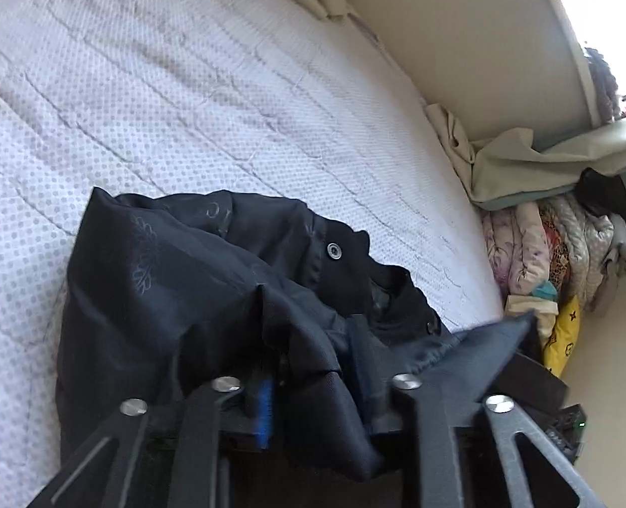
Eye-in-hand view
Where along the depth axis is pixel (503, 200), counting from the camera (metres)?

0.759

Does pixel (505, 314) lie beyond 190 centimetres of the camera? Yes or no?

No

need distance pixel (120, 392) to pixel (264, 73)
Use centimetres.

30.4

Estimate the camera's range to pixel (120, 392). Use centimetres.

10.7

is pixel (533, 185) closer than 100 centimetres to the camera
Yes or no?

Yes

